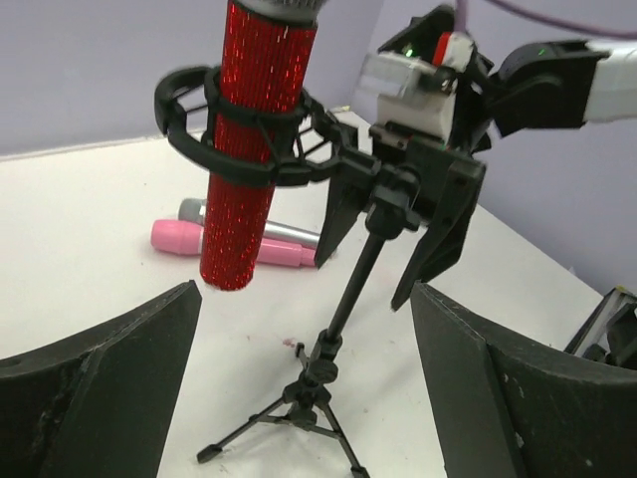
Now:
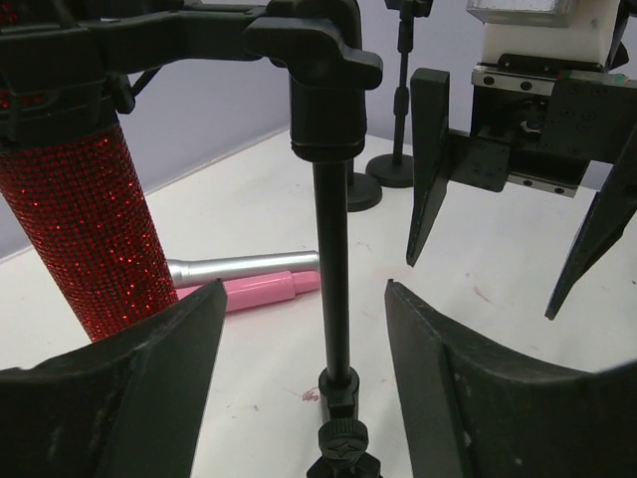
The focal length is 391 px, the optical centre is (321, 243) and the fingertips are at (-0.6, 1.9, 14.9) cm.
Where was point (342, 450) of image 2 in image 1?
[320, 377]
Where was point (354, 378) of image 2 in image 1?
[340, 340]
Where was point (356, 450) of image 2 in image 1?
[326, 381]
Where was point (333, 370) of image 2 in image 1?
[331, 331]
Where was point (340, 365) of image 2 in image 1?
[337, 330]
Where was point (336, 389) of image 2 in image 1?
[328, 343]
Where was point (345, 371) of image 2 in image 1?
[338, 334]
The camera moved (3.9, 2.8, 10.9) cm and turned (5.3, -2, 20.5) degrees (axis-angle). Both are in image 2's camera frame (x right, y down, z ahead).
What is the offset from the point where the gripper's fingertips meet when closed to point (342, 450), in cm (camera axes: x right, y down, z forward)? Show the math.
Same point in image 1: (320, 377)
Lens distortion: small
Corrected for the turn = (320, 377) rotated by (-5.3, 2, -20.5) degrees = (389, 407)
Parallax in x = 389 − 342 = 47 px
Pixels from centre = 389 − 321 = 68 px
Depth = (focal length × move right − pixels from centre × move ahead) / parallax = (391 × 3.9 − 68 × 10.9) / 47 = (1524.9 − 741.2) / 47 = 783.7 / 47 = 16.7 cm
Right of the camera = (x − centre x) × depth / focal length = (342 − 321) × 16.7 / 391 = 0.9 cm
Down from the camera = (y − centre y) × depth / focal length = (450 − 243) × 16.7 / 391 = 8.8 cm
From the fingertips = (right, down, depth) − fingertips = (0.9, 8.8, 16.7) − (-0.6, 1.9, 14.9) = (1.5, 6.9, 1.8) cm
Between the fingers? no
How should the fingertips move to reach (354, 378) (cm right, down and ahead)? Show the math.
Same point in image 1: (340, 340)
Lens distortion: small
Corrected for the turn = (340, 340) rotated by (-5.3, 2, -20.5) degrees = (394, 363)
Parallax in x = 394 − 354 = 40 px
Pixels from centre = 394 − 321 = 73 px
Depth = (focal length × move right − pixels from centre × move ahead) / parallax = (391 × 3.9 − 73 × 10.9) / 40 = (1524.9 − 795.7) / 40 = 729.2 / 40 = 18.2 cm
Right of the camera = (x − centre x) × depth / focal length = (354 − 321) × 18.2 / 391 = 1.5 cm
Down from the camera = (y − centre y) × depth / focal length = (378 − 243) × 18.2 / 391 = 6.3 cm
From the fingertips = (right, down, depth) − fingertips = (1.5, 6.3, 18.2) − (-0.6, 1.9, 14.9) = (2.1, 4.4, 3.3) cm
Between the fingers? no
